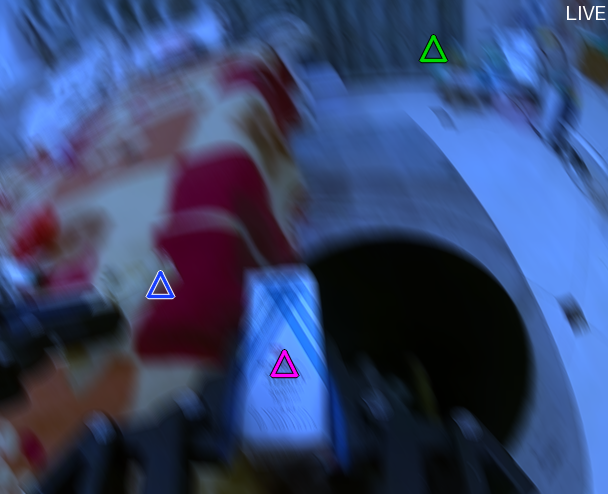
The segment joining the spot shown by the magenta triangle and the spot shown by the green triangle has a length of 2389 mm.
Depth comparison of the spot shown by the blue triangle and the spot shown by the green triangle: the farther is the spot shown by the green triangle.
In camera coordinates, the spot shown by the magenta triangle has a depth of 92 mm.
